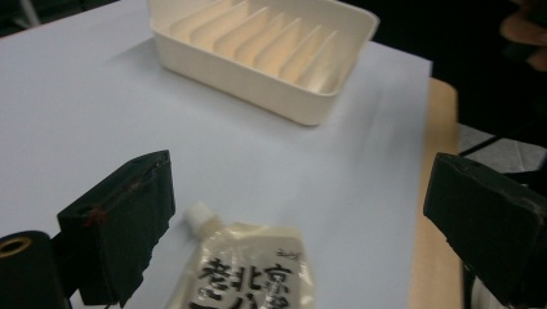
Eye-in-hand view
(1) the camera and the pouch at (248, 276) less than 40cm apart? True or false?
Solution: true
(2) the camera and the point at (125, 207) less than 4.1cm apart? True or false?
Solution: false
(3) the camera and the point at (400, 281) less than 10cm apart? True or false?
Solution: false
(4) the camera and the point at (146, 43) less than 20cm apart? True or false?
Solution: false
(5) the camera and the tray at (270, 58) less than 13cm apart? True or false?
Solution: false
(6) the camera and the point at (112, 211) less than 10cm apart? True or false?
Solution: true
